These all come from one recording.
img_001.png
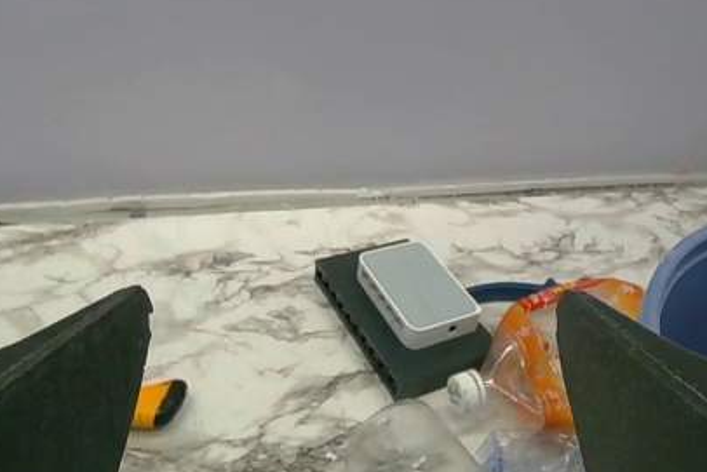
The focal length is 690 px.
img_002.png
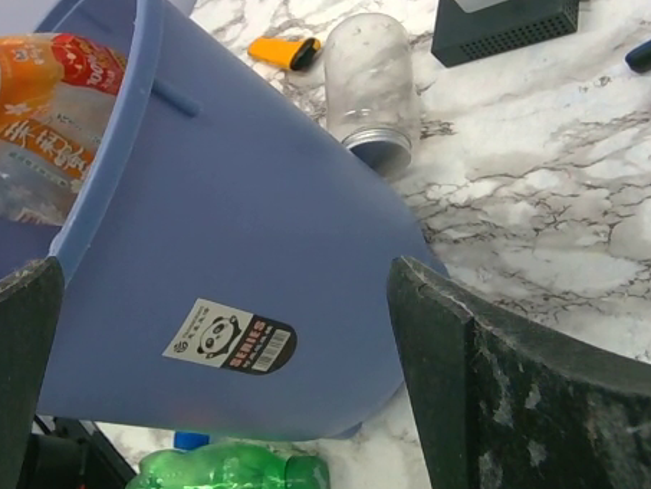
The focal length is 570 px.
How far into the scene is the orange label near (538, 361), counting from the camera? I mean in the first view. 535 millimetres.
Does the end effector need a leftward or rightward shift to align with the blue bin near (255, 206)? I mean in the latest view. Right.
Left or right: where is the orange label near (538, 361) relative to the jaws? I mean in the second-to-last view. Right.
